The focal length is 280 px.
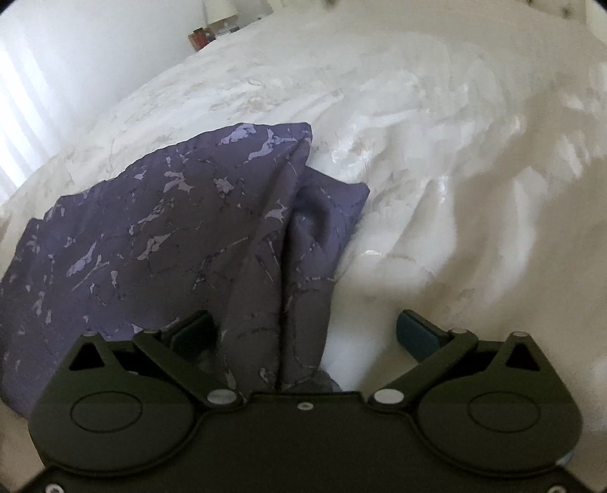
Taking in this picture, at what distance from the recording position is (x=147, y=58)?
1.152 meters

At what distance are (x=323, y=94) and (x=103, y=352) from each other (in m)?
0.360

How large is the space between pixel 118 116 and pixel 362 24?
720mm

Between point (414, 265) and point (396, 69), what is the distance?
1.120 feet

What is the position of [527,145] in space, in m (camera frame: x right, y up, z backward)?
(0.169, 0.082, -0.154)

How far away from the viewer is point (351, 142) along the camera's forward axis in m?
0.240

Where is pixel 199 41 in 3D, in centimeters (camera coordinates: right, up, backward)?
(-60.8, 121.1, -119.4)

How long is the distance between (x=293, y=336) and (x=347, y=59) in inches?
19.00

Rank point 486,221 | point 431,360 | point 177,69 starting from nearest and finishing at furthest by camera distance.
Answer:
point 431,360, point 486,221, point 177,69

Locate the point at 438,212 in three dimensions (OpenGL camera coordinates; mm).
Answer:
(86, 26, -168)

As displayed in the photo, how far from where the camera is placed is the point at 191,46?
132.2 centimetres

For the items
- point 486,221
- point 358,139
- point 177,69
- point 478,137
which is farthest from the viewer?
point 177,69

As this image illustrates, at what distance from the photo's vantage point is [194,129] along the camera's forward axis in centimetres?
35.5

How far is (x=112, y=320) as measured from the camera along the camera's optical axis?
0.546 ft

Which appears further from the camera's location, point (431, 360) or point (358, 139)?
point (358, 139)

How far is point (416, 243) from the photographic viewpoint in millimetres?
158

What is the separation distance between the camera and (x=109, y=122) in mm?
584

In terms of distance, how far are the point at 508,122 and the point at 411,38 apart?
1.347 feet

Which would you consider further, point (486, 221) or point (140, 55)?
point (140, 55)

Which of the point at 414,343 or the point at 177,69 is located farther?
the point at 177,69

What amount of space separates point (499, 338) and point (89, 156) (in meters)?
0.706

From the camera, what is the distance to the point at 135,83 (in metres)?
1.181

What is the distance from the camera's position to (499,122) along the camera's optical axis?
0.194 m
